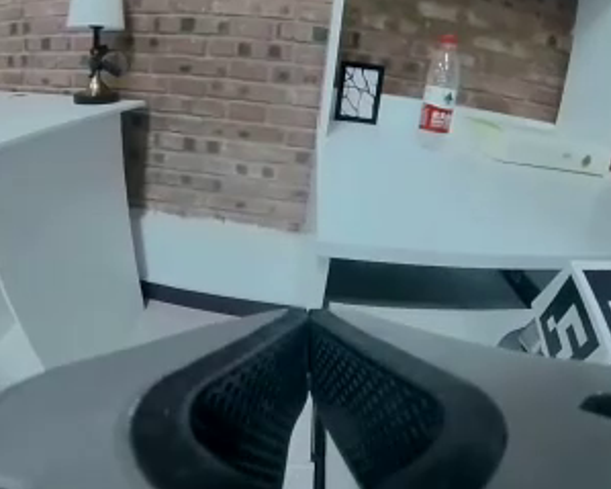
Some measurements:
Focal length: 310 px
> Can you see whether the point at (29, 228) or the point at (364, 82) is farther from the camera?
the point at (364, 82)
> Quick one: depth of the point at (233, 154)?
88.6 cm
> Find the distance between the point at (260, 295) and the camera.
114.4 cm
> Estimate the distance from the camera to the point at (240, 279).
111.0 cm
> Find the distance between the point at (240, 279) and the point at (29, 228).
69.4 cm
